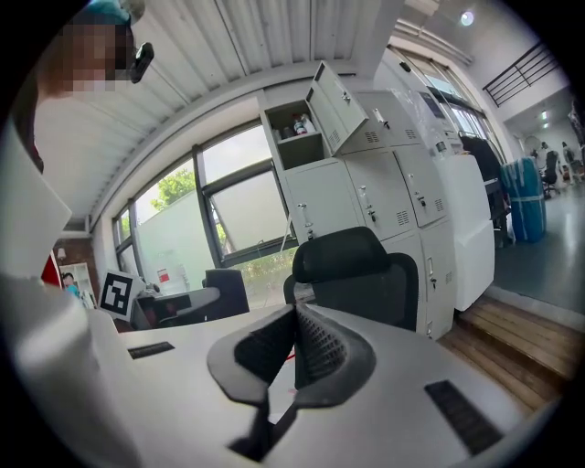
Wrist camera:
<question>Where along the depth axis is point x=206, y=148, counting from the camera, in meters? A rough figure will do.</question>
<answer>About 1.46 meters.</answer>
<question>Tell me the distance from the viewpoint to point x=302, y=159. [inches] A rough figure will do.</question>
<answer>About 33 inches.</answer>
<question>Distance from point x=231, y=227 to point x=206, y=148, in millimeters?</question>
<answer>About 1150 millimeters.</answer>
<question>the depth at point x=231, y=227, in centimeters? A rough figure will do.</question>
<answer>About 147 centimeters.</answer>
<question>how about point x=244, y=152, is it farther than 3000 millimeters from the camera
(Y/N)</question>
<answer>N.</answer>
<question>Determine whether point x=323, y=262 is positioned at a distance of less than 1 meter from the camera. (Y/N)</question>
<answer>Y.</answer>
